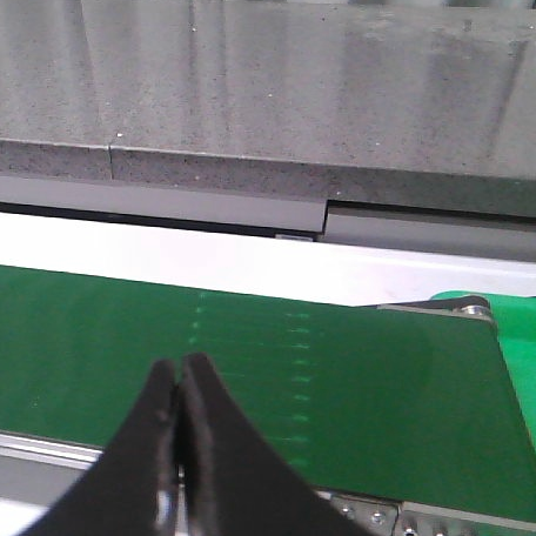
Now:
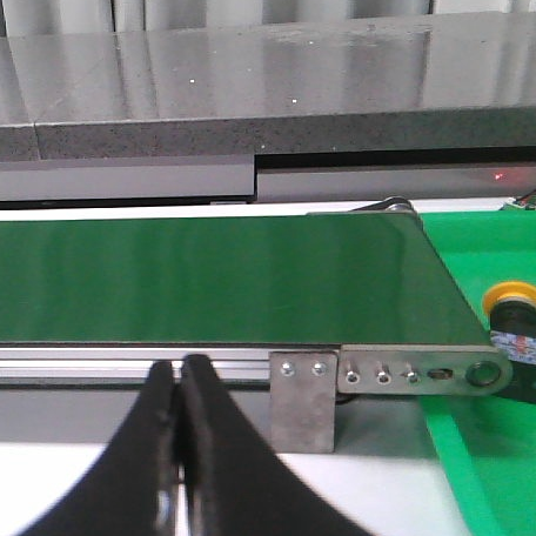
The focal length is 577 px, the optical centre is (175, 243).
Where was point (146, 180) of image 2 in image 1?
[214, 207]
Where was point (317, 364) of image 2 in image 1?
[377, 514]
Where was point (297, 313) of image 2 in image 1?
[362, 449]
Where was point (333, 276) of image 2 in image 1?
[400, 403]
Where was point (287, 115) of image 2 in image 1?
[368, 166]
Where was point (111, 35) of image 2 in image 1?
[186, 5]
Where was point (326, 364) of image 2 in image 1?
[385, 515]
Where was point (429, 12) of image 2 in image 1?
[535, 5]
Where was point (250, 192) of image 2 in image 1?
[319, 229]
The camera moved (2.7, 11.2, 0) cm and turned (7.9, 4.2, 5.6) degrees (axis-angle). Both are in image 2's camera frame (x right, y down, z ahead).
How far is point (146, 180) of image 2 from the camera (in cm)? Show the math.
Match in image 1: (214, 207)
Lens distortion: small
Corrected for the turn = (214, 207) rotated by (-7.9, -4.2, -5.6) degrees = (172, 285)
Disparity in y = 285 - 180 = 105 px
Pixels from centre = 285 - 243 = 42 px
Depth = (focal length · move down - pixels from centre · move ahead) / disparity = (577 · 11.2 - 42 · 0) / 105 = (6462.4 - 0) / 105 = 6462.4 / 105 = 61.5 cm
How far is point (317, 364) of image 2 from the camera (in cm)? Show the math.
Match in image 1: (377, 514)
Lens distortion: small
Corrected for the turn = (377, 514) rotated by (-7.9, -4.2, -5.6) degrees = (374, 589)
Disparity in y = 589 - 364 = 225 px
Pixels from centre = 589 - 243 = 346 px
Depth = (focal length · move down - pixels from centre · move ahead) / disparity = (577 · 11.2 - 346 · 0) / 225 = (6462.4 - 0) / 225 = 6462.4 / 225 = 28.7 cm
